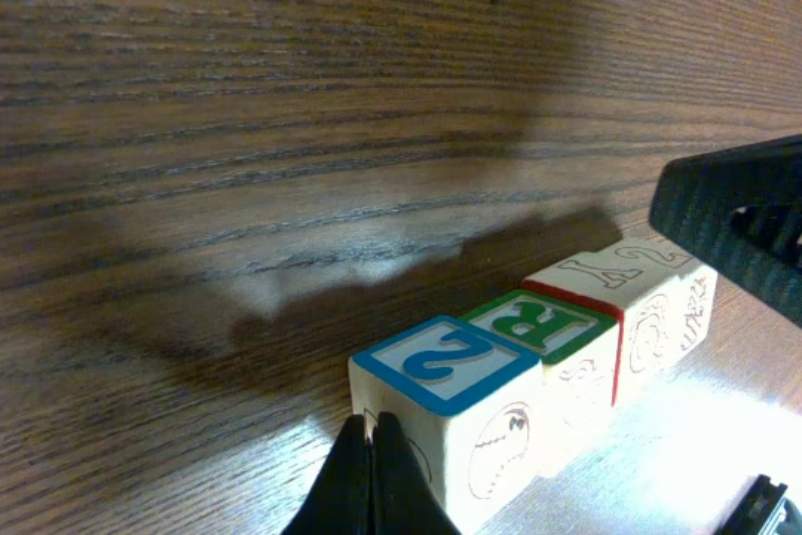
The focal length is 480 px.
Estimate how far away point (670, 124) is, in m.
0.173
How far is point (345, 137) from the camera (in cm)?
9.2
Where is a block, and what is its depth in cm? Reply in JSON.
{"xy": [449, 376], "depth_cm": 9.5}
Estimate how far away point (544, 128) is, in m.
0.129
